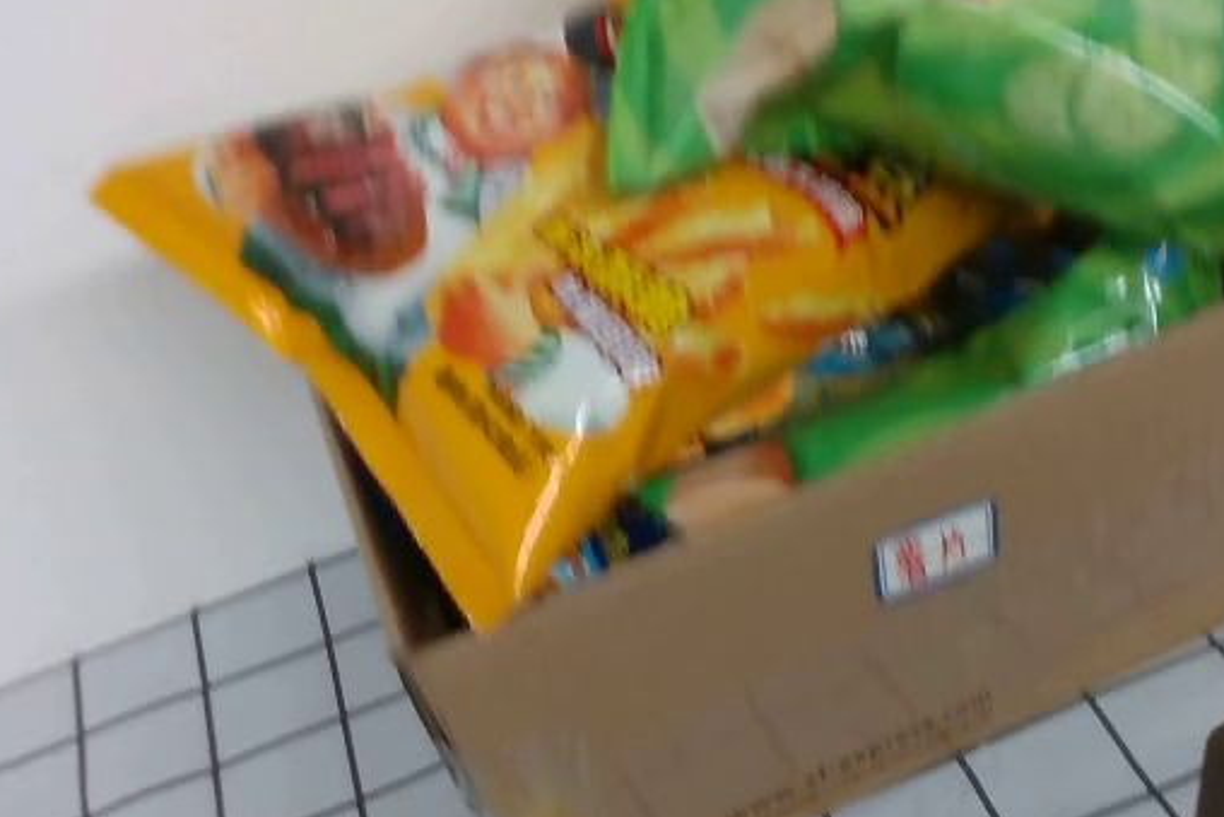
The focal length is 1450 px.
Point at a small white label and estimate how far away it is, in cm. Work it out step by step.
Position in the image: (955, 543)
Opposite edges: (876, 576), (999, 527)
Size in the image = √((999 - 876)² + (576 - 527)²) = 132 px
True size ≈ 3.8 cm
Depth = focal length × true size / size in the image = 1450 × 3.8 / 132 = 41.7 cm
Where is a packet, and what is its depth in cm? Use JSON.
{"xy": [1058, 42], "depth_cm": 38.1}
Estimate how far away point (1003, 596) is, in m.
0.432
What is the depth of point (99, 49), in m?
0.465
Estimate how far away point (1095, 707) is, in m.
0.494
